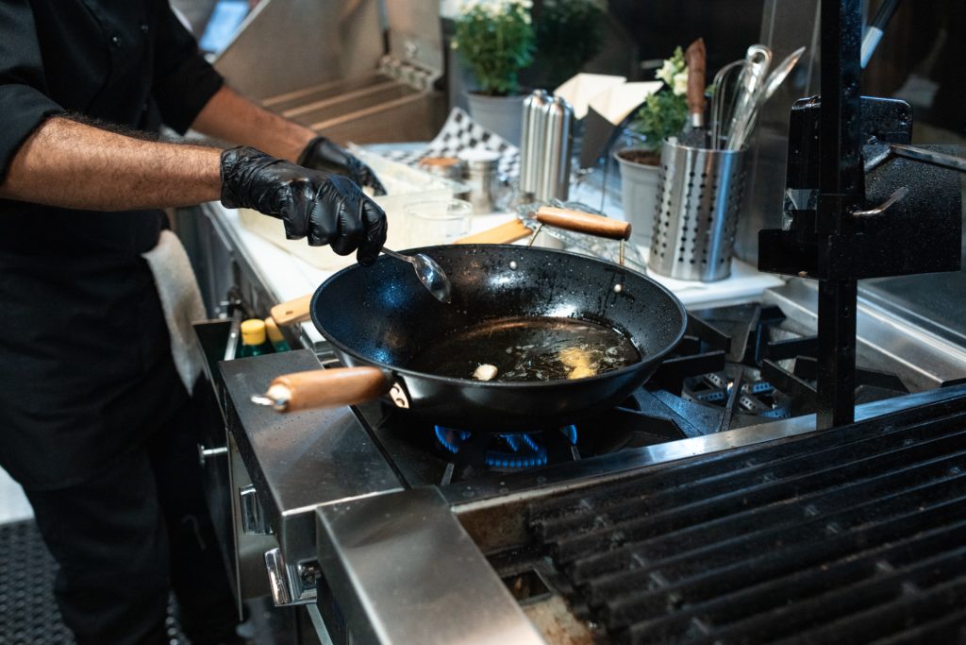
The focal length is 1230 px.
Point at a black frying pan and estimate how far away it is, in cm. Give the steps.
Position in the image: (481, 292)
Edges: (275, 379), (684, 318)
Span in the image = √((684 − 275)² + (379 − 318)²) = 414 px
Physical span ≈ 39.1 cm
Distance = focal length × physical span ÷ span in the image = 1230 × 39.1 ÷ 414 = 116.2 cm
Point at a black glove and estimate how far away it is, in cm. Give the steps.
Position in the image: (305, 201)
Edges: (222, 164), (384, 238)
Span in the image = √((384 − 222)² + (238 − 164)²) = 178 px
Physical span ≈ 16.6 cm
Distance = focal length × physical span ÷ span in the image = 1230 × 16.6 ÷ 178 = 114.7 cm
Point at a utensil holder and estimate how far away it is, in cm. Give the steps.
Position in the image: (696, 212)
Edges: (687, 280), (707, 149)
Span in the image = √((707 − 687)² + (280 − 149)²) = 133 px
Physical span ≈ 15.8 cm
Distance = focal length × physical span ÷ span in the image = 1230 × 15.8 ÷ 133 = 146.1 cm
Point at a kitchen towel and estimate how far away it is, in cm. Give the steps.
Position in the image: (176, 301)
Edges: (165, 230), (191, 393)
Span in the image = √((191 − 165)² + (393 − 230)²) = 165 px
Physical span ≈ 21.4 cm
Distance = focal length × physical span ÷ span in the image = 1230 × 21.4 ÷ 165 = 159.5 cm
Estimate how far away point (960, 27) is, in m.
1.263
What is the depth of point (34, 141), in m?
1.202
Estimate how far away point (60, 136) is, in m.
1.207
